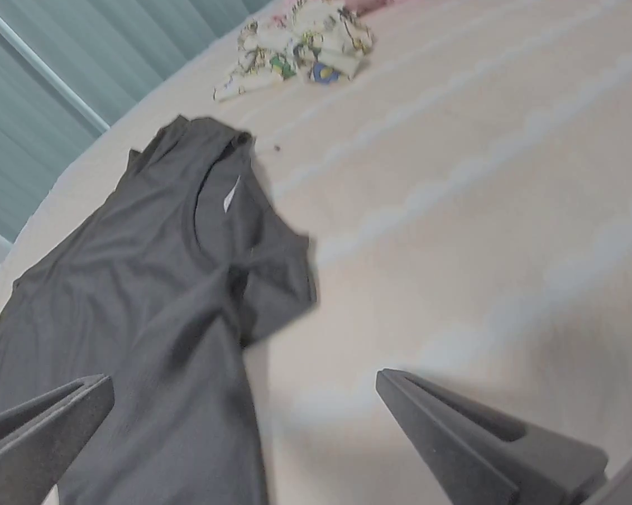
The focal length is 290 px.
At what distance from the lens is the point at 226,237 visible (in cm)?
20.1

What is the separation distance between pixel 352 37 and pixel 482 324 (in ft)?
0.96

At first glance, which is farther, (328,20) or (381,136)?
(328,20)

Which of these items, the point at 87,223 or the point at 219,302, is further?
the point at 87,223

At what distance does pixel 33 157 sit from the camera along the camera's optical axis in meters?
1.25

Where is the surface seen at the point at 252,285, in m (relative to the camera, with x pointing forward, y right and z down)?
(0.158, -0.035, 0.019)

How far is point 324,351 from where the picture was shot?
13.2cm

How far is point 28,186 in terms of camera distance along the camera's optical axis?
53.62 inches

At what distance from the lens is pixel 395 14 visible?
0.32m

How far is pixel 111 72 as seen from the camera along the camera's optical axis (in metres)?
1.12

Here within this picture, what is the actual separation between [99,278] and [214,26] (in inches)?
60.11

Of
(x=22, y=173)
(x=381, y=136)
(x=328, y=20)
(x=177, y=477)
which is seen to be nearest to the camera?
(x=177, y=477)

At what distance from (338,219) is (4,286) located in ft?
3.08

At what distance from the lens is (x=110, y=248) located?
27.9cm

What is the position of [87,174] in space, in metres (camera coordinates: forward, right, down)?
(0.660, -0.665, -0.232)

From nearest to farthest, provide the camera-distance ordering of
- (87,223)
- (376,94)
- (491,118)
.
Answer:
1. (491,118)
2. (376,94)
3. (87,223)

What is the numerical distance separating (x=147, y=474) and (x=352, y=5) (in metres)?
0.56

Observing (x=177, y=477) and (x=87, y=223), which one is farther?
(x=87, y=223)

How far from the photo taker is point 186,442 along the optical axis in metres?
0.12

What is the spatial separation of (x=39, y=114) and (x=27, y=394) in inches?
73.56

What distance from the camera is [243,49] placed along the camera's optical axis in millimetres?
378

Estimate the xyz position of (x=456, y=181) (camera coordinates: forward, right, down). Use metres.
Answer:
(0.153, 0.078, -0.037)

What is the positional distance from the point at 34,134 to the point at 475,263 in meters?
2.19
